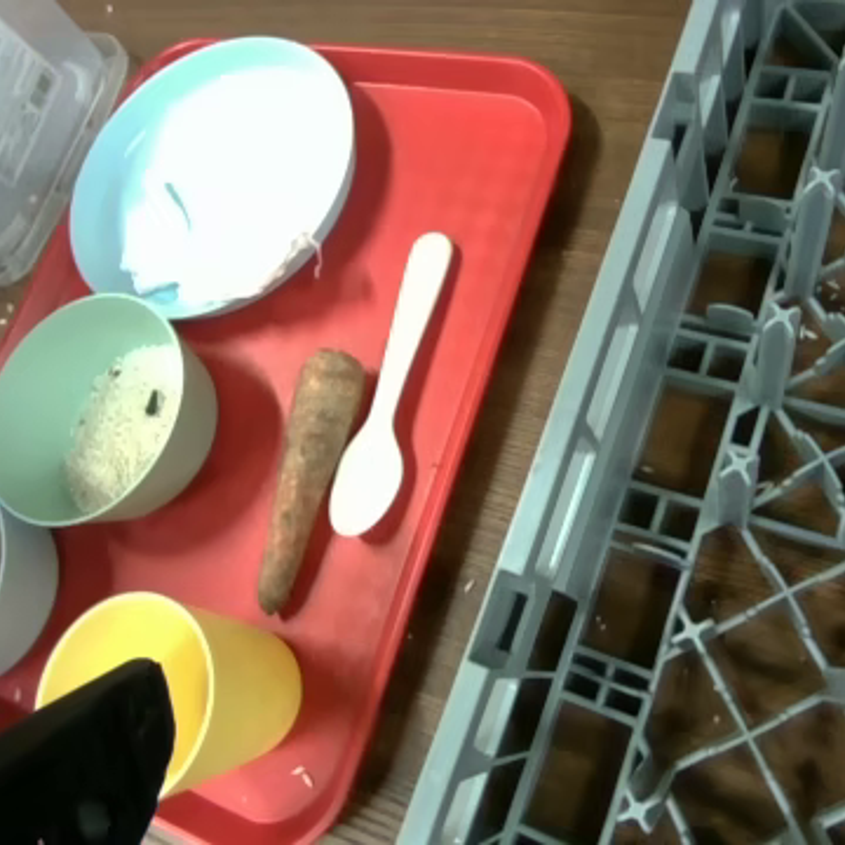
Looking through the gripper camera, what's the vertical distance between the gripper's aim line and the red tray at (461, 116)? 0.050 metres up
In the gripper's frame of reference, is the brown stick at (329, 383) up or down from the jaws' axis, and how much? 0.061 metres down
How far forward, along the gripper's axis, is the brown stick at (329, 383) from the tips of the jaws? Around 0.258 metres
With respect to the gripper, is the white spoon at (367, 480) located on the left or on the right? Left
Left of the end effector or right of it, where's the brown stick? Left
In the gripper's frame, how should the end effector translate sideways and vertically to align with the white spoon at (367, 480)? 0.070 metres left, 0.101 metres down
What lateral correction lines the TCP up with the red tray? 0.031 metres left
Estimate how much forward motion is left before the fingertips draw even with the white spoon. Around 0.239 metres
